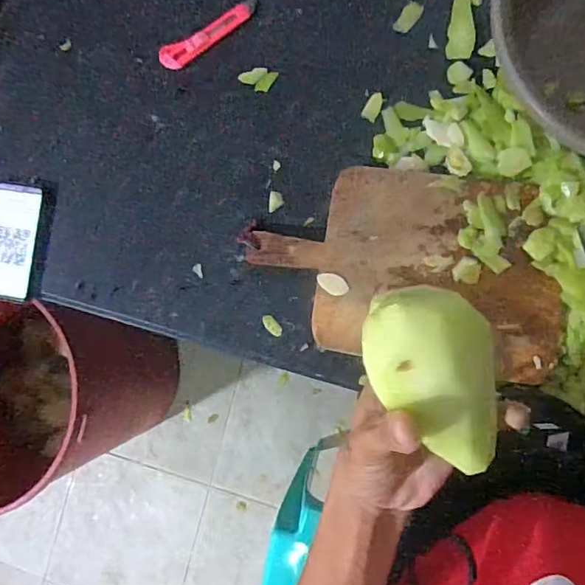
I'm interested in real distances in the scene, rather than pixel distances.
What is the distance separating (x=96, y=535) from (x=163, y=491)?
0.241 m

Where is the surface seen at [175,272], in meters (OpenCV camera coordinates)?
(-0.157, -0.027, 0.699)

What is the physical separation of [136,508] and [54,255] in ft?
3.201

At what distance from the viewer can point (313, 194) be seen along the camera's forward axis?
2.186 ft

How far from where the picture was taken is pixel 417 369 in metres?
0.266

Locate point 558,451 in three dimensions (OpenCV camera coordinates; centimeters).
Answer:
(24.3, 14.5, 44.9)

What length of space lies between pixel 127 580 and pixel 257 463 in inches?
19.97

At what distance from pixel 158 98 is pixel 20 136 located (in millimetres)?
212

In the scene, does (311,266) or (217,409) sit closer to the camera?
(311,266)

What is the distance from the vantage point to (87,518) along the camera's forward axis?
147.0 centimetres

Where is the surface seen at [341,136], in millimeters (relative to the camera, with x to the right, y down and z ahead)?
(65, -206, 673)

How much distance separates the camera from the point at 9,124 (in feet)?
2.509

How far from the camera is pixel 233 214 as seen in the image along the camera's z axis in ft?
2.231

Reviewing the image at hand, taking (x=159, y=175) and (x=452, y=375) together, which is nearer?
(x=452, y=375)

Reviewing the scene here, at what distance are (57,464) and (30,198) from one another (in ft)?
1.551

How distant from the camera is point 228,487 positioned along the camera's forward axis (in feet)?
4.640

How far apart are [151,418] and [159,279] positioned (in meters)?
0.847

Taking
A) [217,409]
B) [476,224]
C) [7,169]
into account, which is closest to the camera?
[476,224]

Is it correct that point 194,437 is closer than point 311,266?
No

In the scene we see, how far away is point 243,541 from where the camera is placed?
1.426m

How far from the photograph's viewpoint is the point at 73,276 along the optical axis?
0.729m

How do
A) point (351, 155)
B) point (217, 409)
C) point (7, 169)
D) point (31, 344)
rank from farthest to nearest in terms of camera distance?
point (217, 409)
point (31, 344)
point (7, 169)
point (351, 155)

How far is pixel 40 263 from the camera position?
740 mm
